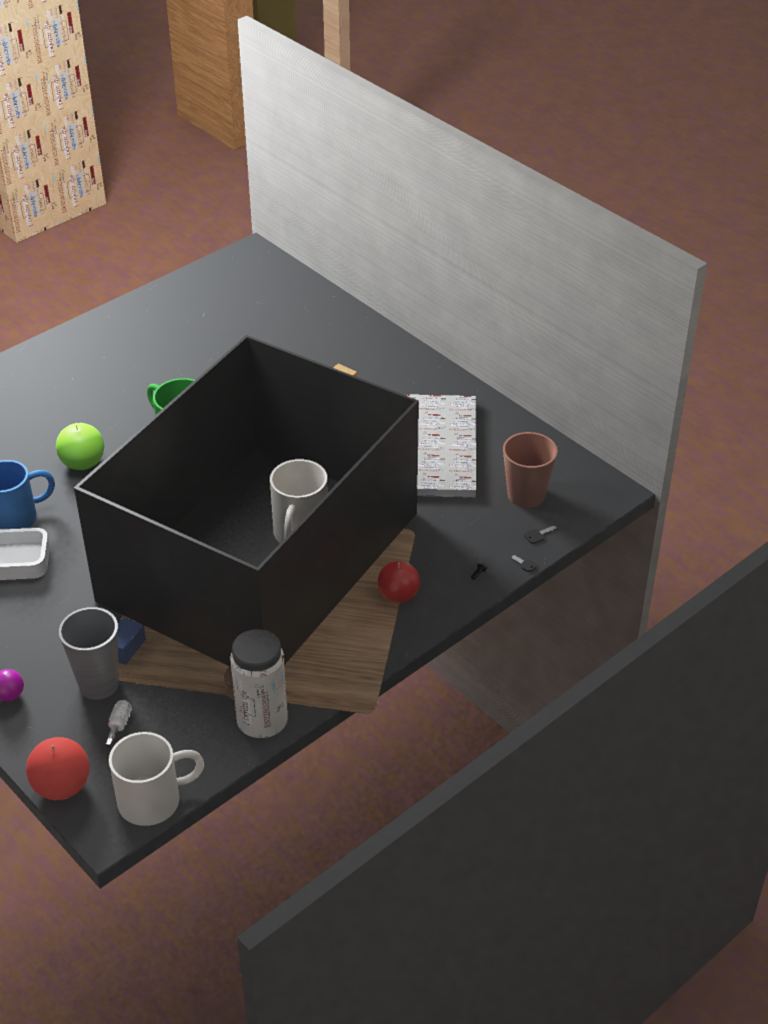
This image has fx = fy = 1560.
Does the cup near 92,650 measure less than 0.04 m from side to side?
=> no
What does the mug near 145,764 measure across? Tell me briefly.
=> Close to 0.09 m.
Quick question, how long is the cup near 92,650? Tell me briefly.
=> Roughly 0.12 m.
